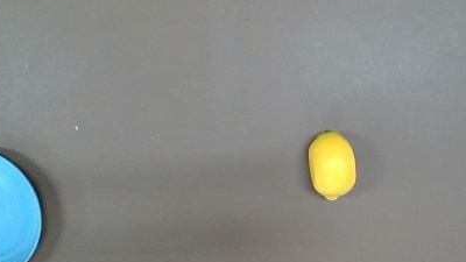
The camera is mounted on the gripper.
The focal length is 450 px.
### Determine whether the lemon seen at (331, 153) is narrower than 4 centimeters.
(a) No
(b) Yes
a

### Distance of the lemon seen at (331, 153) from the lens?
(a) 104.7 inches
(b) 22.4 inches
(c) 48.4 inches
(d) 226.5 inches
b

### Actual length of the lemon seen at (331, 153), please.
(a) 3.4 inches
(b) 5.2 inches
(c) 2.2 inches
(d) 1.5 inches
a

